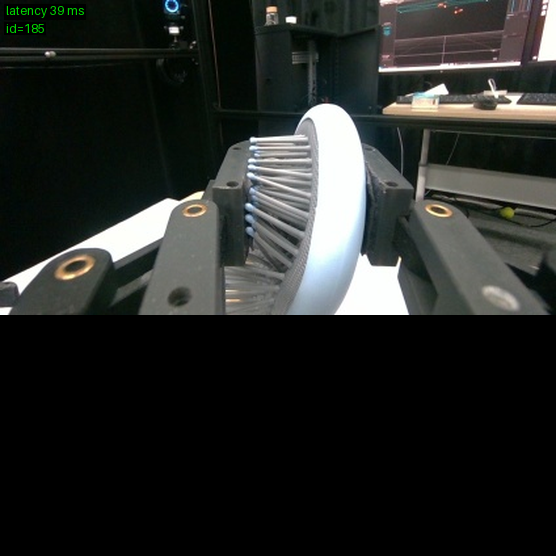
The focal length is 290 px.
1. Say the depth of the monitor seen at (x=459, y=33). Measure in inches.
51.1 in
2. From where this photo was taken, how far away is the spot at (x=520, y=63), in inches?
48.6 in
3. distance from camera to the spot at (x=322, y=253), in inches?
2.9 in
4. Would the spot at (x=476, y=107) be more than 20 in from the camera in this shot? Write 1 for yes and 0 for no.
1
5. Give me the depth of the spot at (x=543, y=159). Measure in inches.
59.6 in
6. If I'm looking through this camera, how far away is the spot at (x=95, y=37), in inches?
41.6 in
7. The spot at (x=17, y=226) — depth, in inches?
37.5 in
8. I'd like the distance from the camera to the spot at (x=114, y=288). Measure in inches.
2.4 in
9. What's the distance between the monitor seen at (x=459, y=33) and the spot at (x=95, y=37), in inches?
60.8 in
